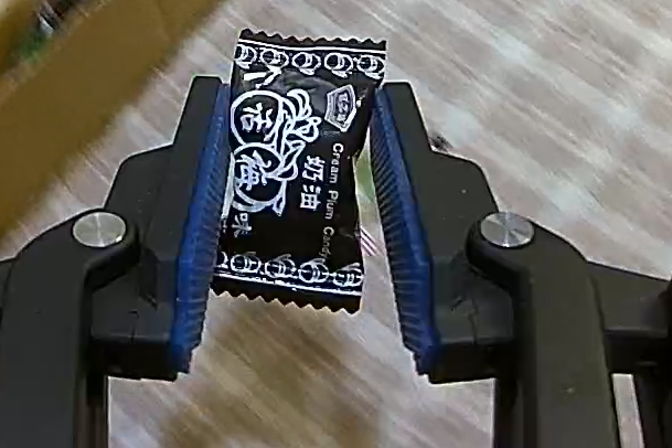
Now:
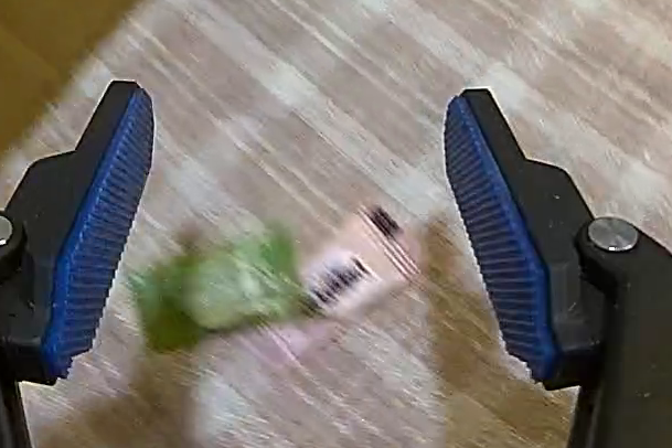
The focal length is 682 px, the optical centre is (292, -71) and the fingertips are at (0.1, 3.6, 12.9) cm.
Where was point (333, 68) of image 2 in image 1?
[390, 38]
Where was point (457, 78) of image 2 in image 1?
[481, 45]
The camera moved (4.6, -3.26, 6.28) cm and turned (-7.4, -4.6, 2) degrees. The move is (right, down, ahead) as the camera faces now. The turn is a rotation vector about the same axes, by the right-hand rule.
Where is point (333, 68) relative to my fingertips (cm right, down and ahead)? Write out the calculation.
In image 1: (390, 38)
Lens distortion: small
With the camera's turn undone = (390, 38) rotated by (7.4, 4.6, -2) degrees = (447, -55)
Parallax in y = -55 - 68 = -123 px
Pixels from centre = -55 - (-71) = 16 px
Depth = (focal length * move down - pixels from centre * move ahead) / parallax = (682 * (-3.26) - 16 * 6.28) / (-123) = (-2223.32 - 100.48) / (-123) = -2323.8 / (-123) = 18.9 cm
Right of the camera = (x - centre x) * depth / focal length = (333 - 292) * 18.9 / 682 = 1.1 cm
Down from the camera = (y - centre y) * depth / focal length = (68 - (-71)) * 18.9 / 682 = 3.9 cm
From the fingertips = (right, down, depth) - fingertips = (1.1, 3.9, 18.9) - (0.1, 3.6, 12.9) = (1.0, 0.3, 6.0) cm
Between the fingers? no
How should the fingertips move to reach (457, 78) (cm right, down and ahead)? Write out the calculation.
In image 1: (481, 45)
Lens distortion: small
With the camera's turn undone = (481, 45) rotated by (7.4, 4.6, -2) degrees = (541, -50)
Parallax in y = -50 - 78 = -128 px
Pixels from centre = -50 - (-71) = 21 px
Depth = (focal length * move down - pixels from centre * move ahead) / parallax = (682 * (-3.26) - 21 * 6.28) / (-128) = (-2223.32 - 131.88) / (-128) = -2355.2 / (-128) = 18.4 cm
Right of the camera: about 4.6 cm
Down from the camera: about 4.2 cm
From the fingertips = (right, down, depth) - fingertips = (4.6, 4.2, 18.4) - (0.1, 3.6, 12.9) = (4.5, 0.6, 5.5) cm
Between the fingers? no
